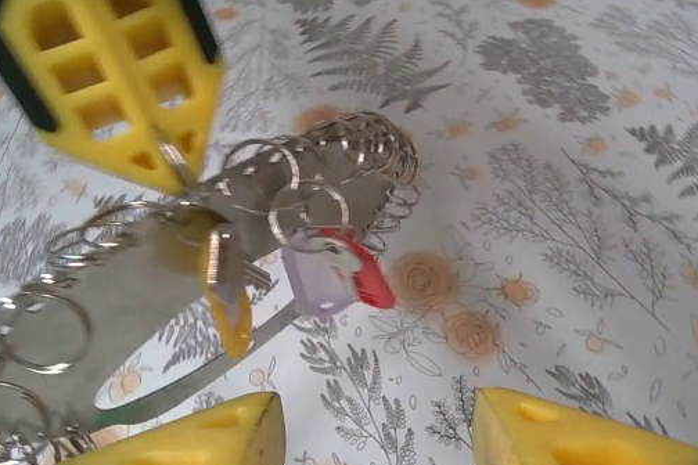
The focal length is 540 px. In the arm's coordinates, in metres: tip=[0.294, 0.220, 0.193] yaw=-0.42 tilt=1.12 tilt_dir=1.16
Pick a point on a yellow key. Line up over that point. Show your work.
Yellow key: at (233, 310)
Spot straight below the gripper: below the image
Offset right in the image ~ -0.044 m
Offset up in the image ~ 0.049 m
Image right, in the arm's axes = (cos(yaw), sin(yaw)) = (cos(-0.42), sin(-0.42)) = (0.913, -0.408)
Image up, in the arm's axes = (-sin(yaw), cos(yaw)) = (0.408, 0.913)
Move = offset right * image right + offset up * image up = -0.044 * (0.913, -0.408) + 0.049 * (0.408, 0.913) = (-0.020, 0.063) m
Target = tip + move = (0.294, 0.220) + (-0.020, 0.063) = (0.274, 0.283) m
Length of the move = sqrt((-0.020)**2 + 0.063**2) = 0.066 m
Lined up before the move (within 0.02 m)? 0.066 >= 0.02, so no
